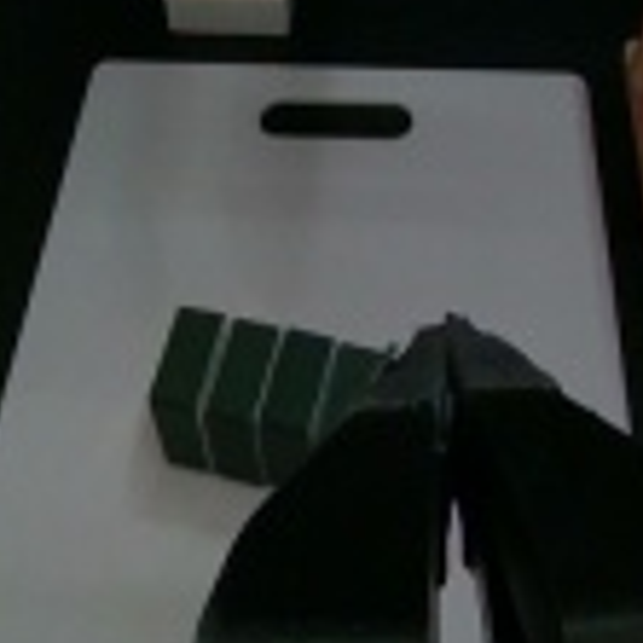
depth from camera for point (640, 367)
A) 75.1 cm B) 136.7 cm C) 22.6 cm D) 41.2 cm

D

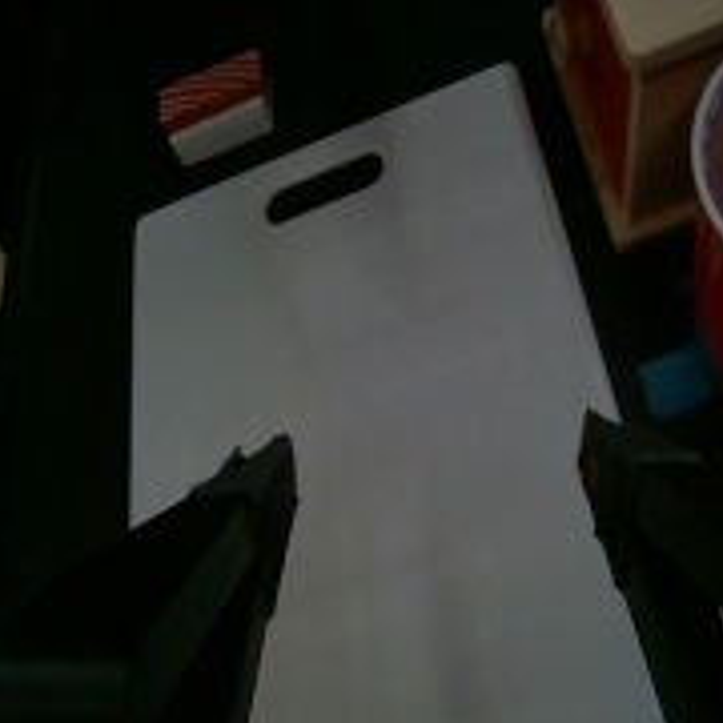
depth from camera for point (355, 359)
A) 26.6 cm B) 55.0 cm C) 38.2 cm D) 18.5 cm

C

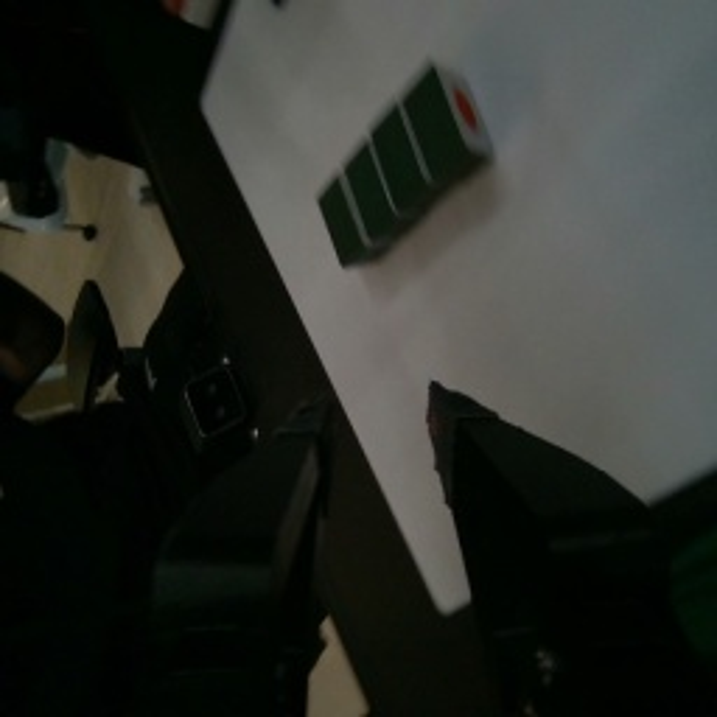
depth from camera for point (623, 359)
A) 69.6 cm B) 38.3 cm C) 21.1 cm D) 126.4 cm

C

